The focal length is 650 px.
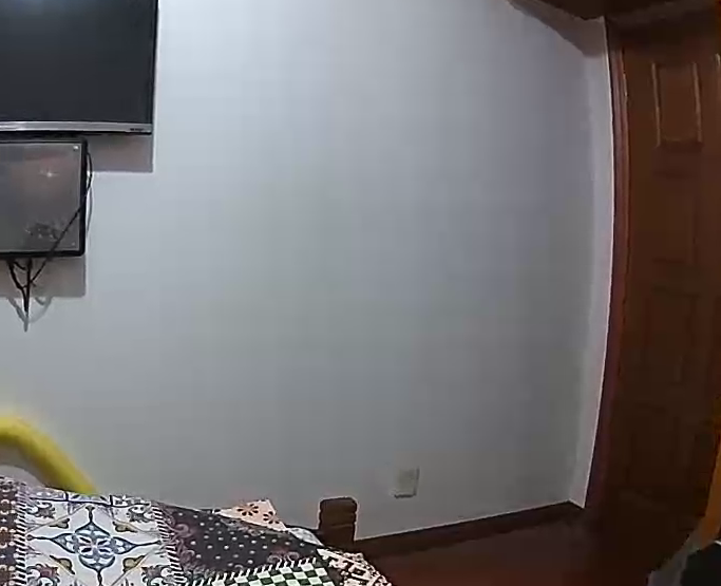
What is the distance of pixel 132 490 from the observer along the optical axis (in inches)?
63.27

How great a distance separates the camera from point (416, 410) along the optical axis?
2.065 m

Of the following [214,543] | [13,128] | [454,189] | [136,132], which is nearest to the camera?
[214,543]

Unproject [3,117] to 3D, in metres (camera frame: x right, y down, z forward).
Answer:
(-0.811, -0.455, 1.343)

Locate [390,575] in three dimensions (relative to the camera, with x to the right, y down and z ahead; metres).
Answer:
(0.117, 0.886, 1.931)

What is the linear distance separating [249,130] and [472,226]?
800 millimetres

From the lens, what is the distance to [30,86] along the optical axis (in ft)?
4.501

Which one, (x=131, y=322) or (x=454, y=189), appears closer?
(x=131, y=322)

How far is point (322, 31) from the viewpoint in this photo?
1.827 m

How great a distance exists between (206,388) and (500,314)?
105.0 centimetres

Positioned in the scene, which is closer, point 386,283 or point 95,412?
point 95,412

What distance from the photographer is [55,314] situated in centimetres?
149.1

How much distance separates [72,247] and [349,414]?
0.950m

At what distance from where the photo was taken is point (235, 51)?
169.9cm

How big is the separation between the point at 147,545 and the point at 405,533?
146.4cm

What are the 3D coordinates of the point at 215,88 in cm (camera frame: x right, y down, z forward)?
(-36.5, -56.5, 167.7)

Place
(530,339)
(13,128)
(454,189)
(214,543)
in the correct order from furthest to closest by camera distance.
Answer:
(530,339) > (454,189) > (13,128) > (214,543)

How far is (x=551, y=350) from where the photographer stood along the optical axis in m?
2.364

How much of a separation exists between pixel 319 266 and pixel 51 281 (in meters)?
0.740

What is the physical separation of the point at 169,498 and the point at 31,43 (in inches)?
49.83

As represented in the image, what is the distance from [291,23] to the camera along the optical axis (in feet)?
5.833

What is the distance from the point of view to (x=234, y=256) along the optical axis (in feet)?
5.658

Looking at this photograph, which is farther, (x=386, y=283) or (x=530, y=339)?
(x=530, y=339)
